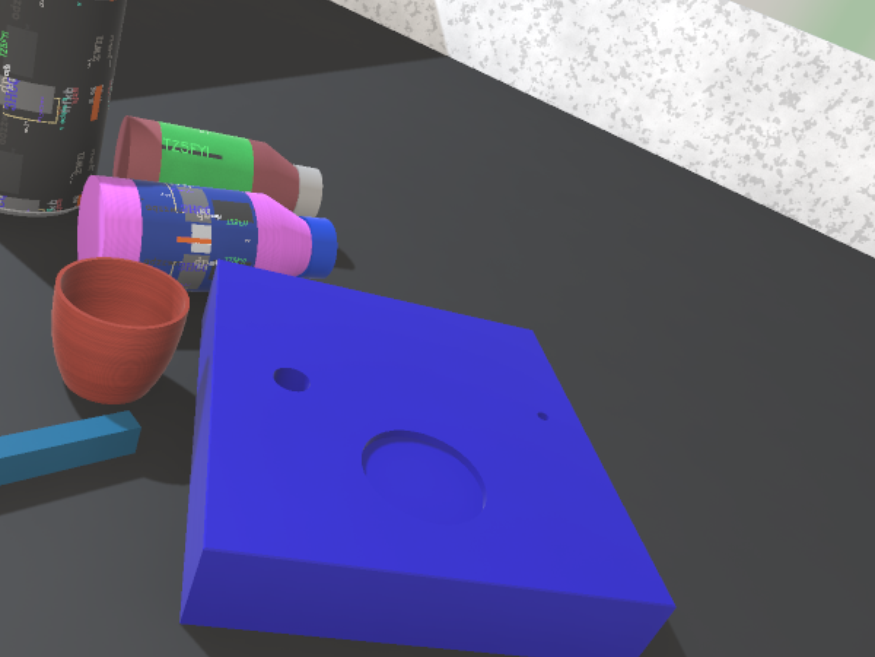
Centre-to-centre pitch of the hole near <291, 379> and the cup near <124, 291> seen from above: 0.067 m
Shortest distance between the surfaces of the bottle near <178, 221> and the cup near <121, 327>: 0.023 m
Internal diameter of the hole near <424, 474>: 0.045 m
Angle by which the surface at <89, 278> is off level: 88°
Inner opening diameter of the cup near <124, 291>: 0.043 m
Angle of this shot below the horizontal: 27°
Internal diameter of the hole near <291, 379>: 0.014 m
